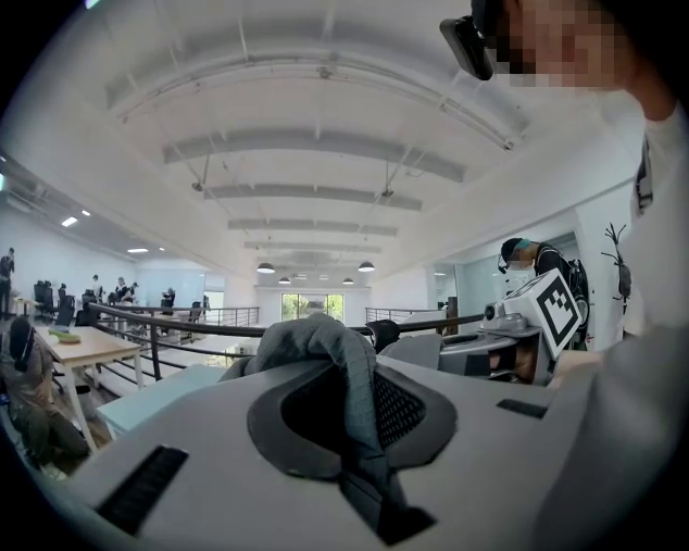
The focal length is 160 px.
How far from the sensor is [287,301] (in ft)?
20.34

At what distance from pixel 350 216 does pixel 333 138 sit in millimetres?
2615

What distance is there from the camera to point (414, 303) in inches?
183.94

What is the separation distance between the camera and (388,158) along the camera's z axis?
2.35 meters

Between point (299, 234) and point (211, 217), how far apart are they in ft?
8.93

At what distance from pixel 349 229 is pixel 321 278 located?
7.834ft

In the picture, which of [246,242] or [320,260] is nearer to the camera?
[246,242]

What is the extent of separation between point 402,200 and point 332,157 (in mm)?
2105

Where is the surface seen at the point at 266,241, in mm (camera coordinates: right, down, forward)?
(-2759, -1198, 5454)

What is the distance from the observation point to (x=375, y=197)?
376.7 cm

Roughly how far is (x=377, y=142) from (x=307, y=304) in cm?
562.7

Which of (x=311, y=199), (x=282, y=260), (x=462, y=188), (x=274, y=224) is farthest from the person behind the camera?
(x=282, y=260)

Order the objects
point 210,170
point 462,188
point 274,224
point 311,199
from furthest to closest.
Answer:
point 274,224 > point 311,199 > point 462,188 > point 210,170

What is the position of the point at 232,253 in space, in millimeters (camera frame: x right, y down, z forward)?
(-3865, -748, 4987)

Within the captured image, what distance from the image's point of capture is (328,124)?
188.1cm

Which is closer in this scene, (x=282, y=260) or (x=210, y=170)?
(x=210, y=170)

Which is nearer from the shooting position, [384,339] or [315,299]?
[384,339]

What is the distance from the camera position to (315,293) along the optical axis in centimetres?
641.3

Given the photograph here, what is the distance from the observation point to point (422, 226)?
13.981ft

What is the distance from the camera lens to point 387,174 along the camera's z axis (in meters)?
2.87

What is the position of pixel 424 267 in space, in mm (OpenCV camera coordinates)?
(2278, -218, 4390)

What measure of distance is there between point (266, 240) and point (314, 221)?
1.95 m

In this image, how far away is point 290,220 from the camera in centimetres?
480.0
